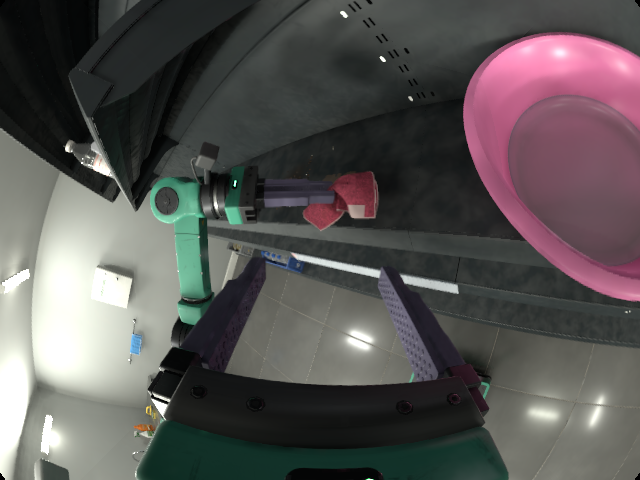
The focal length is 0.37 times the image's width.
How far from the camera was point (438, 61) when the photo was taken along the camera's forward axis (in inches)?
10.36

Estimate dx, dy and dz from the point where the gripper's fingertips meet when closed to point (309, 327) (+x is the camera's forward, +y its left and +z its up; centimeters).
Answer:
(169.9, 8.8, -69.4)

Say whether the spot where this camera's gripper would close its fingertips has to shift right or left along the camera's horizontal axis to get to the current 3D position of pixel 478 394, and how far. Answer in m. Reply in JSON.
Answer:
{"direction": "right", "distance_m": 0.052}

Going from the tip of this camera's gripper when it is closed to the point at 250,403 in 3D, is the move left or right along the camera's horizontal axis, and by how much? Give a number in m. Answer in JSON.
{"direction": "left", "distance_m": 0.019}

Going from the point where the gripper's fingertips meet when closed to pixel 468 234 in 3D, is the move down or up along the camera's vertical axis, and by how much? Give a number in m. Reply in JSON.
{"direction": "up", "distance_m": 0.030}

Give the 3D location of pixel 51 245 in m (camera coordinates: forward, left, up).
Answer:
(1.388, 2.914, -0.060)

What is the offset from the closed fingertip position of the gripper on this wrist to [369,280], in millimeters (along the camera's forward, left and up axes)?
(1316, -313, -235)

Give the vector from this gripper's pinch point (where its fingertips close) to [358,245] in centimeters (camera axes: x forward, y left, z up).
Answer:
(67.4, -13.5, 0.4)

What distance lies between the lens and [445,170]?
0.31 m

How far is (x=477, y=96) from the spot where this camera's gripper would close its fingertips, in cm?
24.5

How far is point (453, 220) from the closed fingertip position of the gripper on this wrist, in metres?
0.22

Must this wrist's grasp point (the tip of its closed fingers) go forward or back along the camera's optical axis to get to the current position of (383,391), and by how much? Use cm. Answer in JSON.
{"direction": "back", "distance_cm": 11.4}

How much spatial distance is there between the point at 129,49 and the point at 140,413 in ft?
12.65

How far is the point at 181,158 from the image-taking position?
1.02m

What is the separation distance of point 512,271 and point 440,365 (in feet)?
1.94

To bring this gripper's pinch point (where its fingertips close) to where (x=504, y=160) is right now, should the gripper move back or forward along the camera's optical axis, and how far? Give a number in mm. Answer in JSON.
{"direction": "forward", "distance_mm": 43}

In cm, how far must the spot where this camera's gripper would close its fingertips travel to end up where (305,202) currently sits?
18.1

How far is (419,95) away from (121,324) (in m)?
3.30

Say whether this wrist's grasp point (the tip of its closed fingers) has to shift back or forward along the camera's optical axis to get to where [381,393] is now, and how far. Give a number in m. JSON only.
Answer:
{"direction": "back", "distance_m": 0.114}

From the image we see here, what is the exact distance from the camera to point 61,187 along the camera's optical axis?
4.686ft
